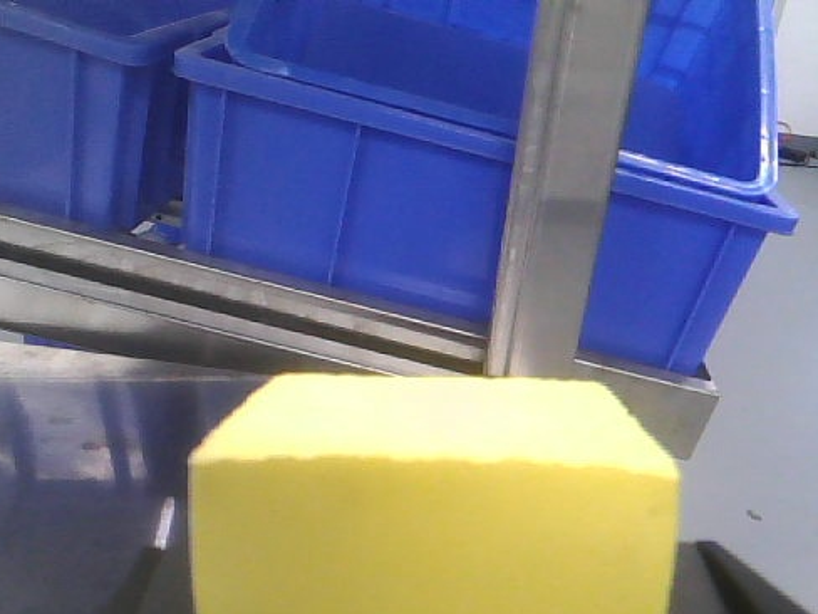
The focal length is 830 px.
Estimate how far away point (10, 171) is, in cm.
64.5
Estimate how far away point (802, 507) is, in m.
1.840
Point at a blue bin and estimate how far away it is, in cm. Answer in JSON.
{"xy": [36, 104], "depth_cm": 61.8}
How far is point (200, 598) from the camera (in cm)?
8.5
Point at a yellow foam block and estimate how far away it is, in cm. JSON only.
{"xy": [434, 554], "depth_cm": 8.1}
